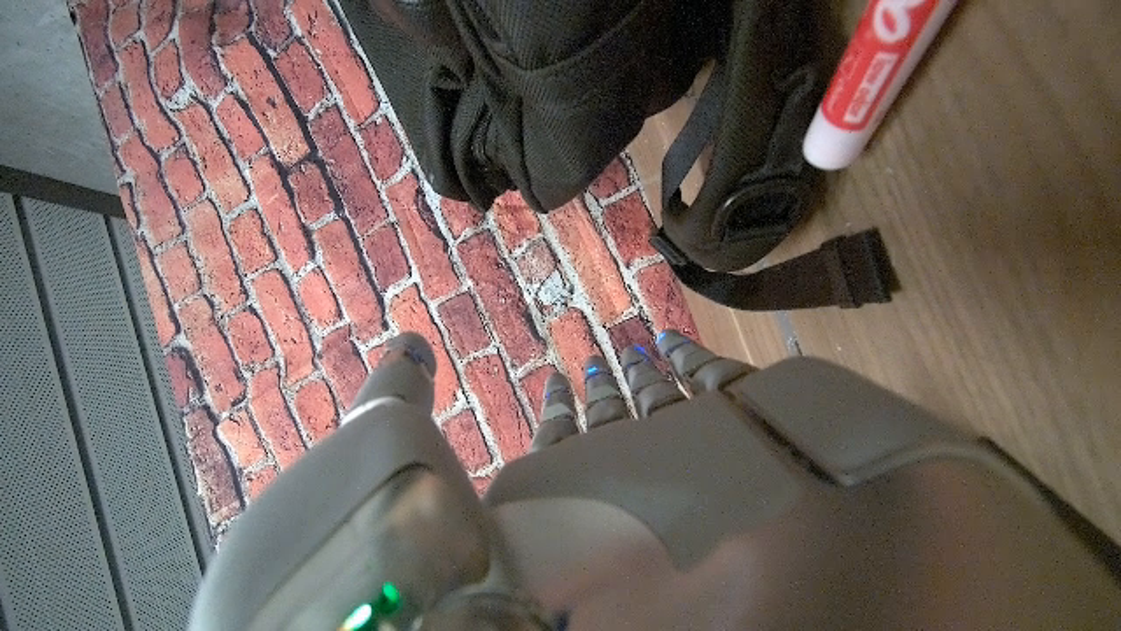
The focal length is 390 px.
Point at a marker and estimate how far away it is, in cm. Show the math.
Pixel: (871, 74)
Edges: (843, 56), (899, 92)
Apparent span = √((899 − 843)² + (92 − 56)²) = 67 px
Physical span ≈ 1.8 cm
Distance from the camera = focal length × physical span / apparent span = 390 × 1.8 / 67 = 10.5 cm
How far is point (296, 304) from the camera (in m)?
0.627
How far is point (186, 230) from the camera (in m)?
0.658
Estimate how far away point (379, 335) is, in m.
0.602
